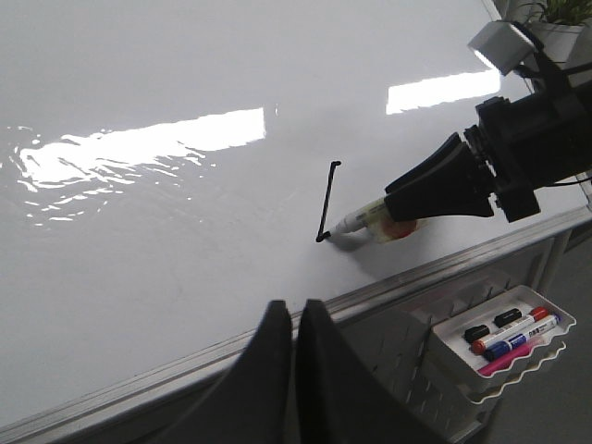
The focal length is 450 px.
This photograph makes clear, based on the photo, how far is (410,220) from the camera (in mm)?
343

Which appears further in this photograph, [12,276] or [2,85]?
[2,85]

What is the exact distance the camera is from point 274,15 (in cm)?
43.0

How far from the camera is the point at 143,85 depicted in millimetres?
348

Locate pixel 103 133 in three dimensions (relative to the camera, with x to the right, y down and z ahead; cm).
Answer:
(-13.6, -4.9, 32.2)

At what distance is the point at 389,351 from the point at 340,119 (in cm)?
27.7

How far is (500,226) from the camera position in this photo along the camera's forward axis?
0.48 metres

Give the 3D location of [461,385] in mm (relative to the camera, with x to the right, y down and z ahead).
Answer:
(193, 213, 539)

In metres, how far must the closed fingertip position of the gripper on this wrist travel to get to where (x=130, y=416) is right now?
0.21

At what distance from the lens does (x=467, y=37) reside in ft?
1.83

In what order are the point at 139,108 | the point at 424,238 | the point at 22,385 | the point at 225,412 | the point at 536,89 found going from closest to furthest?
1. the point at 225,412
2. the point at 22,385
3. the point at 536,89
4. the point at 139,108
5. the point at 424,238

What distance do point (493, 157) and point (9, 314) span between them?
30.7 centimetres

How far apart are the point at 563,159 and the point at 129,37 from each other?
32.0cm

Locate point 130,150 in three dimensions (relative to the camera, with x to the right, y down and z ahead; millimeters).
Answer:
(-118, -38, 327)

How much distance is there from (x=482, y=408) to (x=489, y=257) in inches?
8.03

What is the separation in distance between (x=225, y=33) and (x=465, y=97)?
0.28m

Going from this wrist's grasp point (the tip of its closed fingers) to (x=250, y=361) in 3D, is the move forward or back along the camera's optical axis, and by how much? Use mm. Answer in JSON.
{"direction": "back", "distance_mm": 34}

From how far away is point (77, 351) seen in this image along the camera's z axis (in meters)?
0.27

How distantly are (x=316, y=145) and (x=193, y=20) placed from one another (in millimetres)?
148

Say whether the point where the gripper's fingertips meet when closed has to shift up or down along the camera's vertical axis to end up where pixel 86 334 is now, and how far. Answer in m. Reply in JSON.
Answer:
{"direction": "down", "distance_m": 0.045}

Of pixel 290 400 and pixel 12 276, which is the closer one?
pixel 290 400

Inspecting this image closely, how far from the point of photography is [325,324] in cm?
9.7

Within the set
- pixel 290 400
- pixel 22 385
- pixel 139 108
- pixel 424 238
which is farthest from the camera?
pixel 424 238

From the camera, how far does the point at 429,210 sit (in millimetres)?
330

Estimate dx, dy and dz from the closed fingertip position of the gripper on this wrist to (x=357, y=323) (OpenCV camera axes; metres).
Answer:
(0.062, 0.087, 0.342)

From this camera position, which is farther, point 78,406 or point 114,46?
point 114,46

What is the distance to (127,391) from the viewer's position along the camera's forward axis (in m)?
0.27
